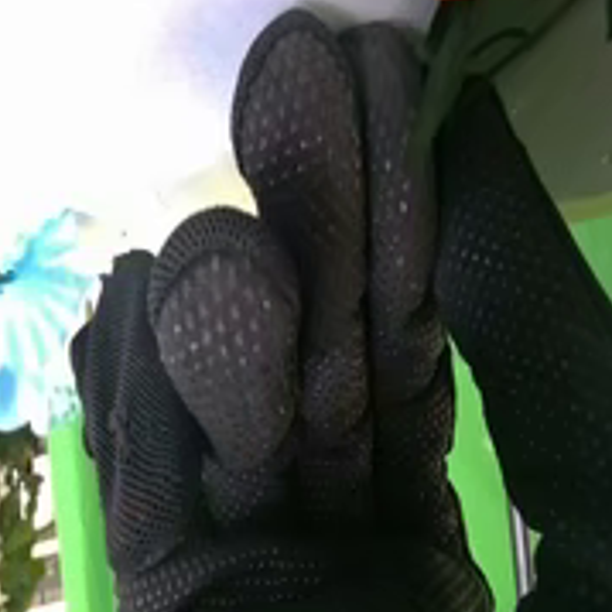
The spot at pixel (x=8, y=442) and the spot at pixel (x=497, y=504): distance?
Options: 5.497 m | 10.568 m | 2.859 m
2.859 m
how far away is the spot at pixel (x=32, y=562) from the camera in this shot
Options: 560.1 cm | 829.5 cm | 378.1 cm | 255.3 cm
255.3 cm
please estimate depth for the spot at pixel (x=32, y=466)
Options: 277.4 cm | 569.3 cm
277.4 cm
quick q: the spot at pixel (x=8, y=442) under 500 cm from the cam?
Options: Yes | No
Yes
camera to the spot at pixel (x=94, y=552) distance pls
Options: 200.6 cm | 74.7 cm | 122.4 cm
122.4 cm
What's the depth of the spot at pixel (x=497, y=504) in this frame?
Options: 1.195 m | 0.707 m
1.195 m
